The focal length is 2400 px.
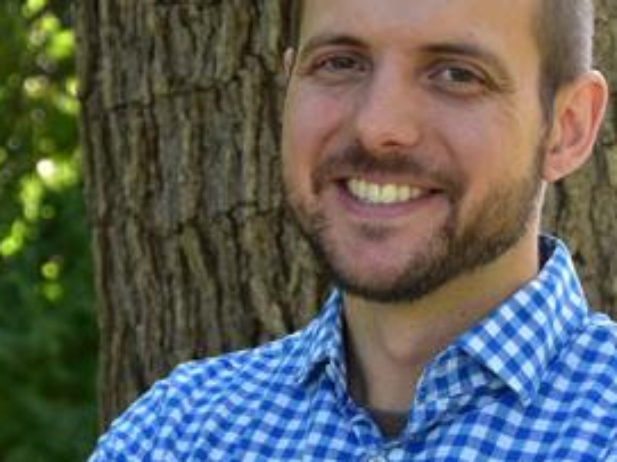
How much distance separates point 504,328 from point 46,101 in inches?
286

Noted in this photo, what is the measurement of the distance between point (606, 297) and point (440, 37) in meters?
1.06

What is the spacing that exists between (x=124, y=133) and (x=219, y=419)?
1089 millimetres

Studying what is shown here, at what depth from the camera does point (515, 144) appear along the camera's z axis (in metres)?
2.76

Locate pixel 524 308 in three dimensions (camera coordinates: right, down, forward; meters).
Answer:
(0.25, 0.09, 2.76)

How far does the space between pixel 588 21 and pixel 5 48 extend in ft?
22.9

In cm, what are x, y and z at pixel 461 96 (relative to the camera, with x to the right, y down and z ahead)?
(17, -15, 274)

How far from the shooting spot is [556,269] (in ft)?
9.34

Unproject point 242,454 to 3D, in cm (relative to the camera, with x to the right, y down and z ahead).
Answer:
(-8, 27, 288)

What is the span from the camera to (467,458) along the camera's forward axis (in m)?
2.68

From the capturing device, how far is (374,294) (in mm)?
2759

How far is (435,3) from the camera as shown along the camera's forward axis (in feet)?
9.00

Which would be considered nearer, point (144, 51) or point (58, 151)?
point (144, 51)

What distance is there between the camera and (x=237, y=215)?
12.7ft

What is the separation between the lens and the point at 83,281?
29.7 ft

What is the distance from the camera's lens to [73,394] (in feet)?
29.9

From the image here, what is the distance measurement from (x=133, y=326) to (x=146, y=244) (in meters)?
0.14

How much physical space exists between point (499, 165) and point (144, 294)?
1309mm

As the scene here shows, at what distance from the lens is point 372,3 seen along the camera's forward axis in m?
2.76
